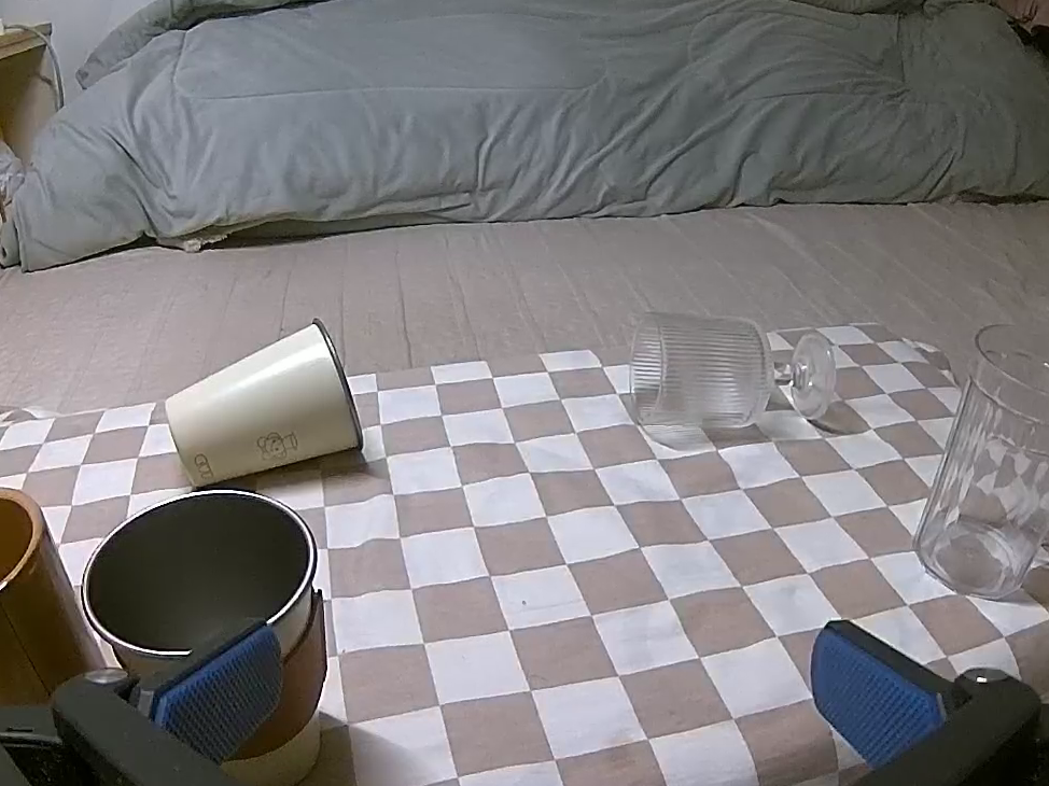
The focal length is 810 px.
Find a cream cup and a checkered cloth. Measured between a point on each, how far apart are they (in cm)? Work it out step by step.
Cream cup: pixel (263, 407), depth ≈ 43.9 cm
Checkered cloth: pixel (548, 579), depth ≈ 40.7 cm
Gap in the image plane ≈ 18.5 cm
Depth gap = 43.9 − 40.7 = 3.2 cm
Straight-line distance = √(gap in the image plane² + depth gap²) = √(18.5² + 3.2²) = 18.8 cm
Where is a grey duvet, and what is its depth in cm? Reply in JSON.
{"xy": [548, 103], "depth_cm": 110.3}
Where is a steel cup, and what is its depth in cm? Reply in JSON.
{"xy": [203, 602], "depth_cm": 28.9}
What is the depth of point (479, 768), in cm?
31.0
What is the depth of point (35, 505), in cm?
25.1
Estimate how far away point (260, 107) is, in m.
0.984
